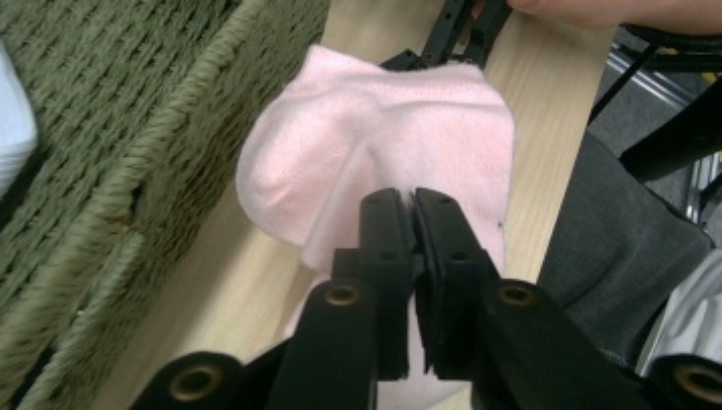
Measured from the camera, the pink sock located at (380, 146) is 13.0 cm away.
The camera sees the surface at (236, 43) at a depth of 13.0 cm.
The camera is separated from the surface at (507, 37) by 31.3 cm.
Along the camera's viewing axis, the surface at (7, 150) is 19.3 cm out.
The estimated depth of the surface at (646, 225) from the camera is 37.6 cm.
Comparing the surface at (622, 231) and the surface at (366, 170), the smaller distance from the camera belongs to the surface at (366, 170).
